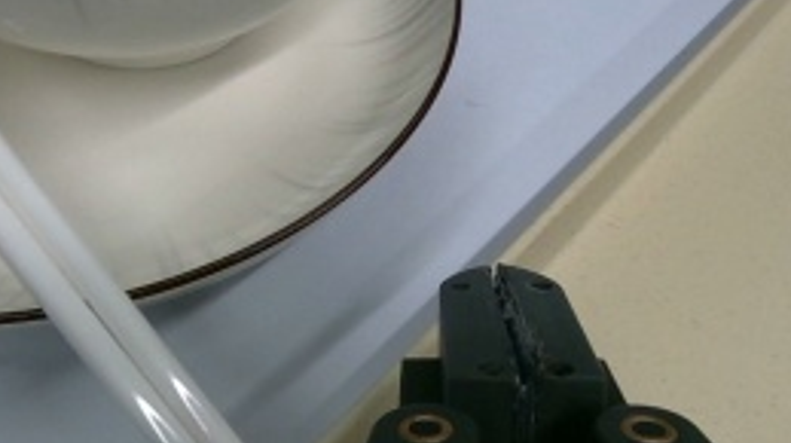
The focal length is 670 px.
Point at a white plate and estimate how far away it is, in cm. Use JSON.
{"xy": [196, 157], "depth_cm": 15.2}
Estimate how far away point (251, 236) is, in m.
0.133
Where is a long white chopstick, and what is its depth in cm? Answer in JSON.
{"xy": [96, 307], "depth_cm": 12.1}
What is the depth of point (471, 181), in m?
0.173
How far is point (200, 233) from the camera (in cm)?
13.8
